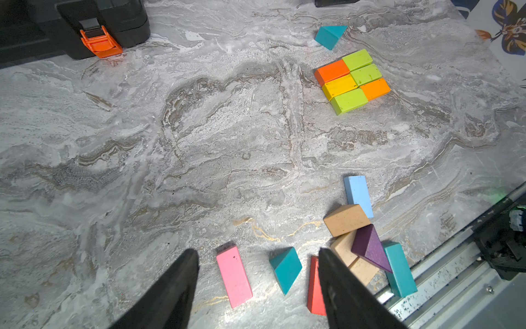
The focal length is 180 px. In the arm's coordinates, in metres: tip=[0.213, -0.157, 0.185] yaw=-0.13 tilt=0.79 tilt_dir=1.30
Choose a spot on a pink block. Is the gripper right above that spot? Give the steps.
Pink block: pixel (234, 276)
Where the gripper would land: (242, 233)
Offset right in the image ~ -0.010 m
Offset up in the image ~ -0.048 m
Image right, in the arm's axes = (cos(yaw), sin(yaw)) = (cos(-0.13), sin(-0.13)) = (0.992, -0.130)
Image up, in the arm's axes = (-sin(yaw), cos(yaw)) = (0.130, 0.992)
Move = offset right * image right + offset up * image up = -0.010 * (0.992, -0.130) + (-0.048) * (0.130, 0.992) = (-0.016, -0.046) m
Target = tip + move = (0.213, -0.157) + (-0.016, -0.046) = (0.197, -0.203) m
Distance to move = sqrt((-0.016)**2 + (-0.046)**2) = 0.049 m
Lined up (within 0.02 m)? 0.049 >= 0.02, so no
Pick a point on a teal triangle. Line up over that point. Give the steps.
Teal triangle: pixel (330, 36)
Where the gripper would land: (242, 233)
Offset right in the image ~ 0.160 m
Offset up in the image ~ 0.327 m
Image right, in the arm's axes = (cos(yaw), sin(yaw)) = (cos(-0.13), sin(-0.13)) = (0.992, -0.130)
Image up, in the arm's axes = (-sin(yaw), cos(yaw)) = (0.130, 0.992)
Move = offset right * image right + offset up * image up = 0.160 * (0.992, -0.130) + 0.327 * (0.130, 0.992) = (0.201, 0.304) m
Target = tip + move = (0.213, -0.157) + (0.201, 0.304) = (0.414, 0.147) m
Distance to move = sqrt(0.201**2 + 0.304**2) = 0.364 m
Lined up already (within 0.02 m)? 0.364 >= 0.02, so no
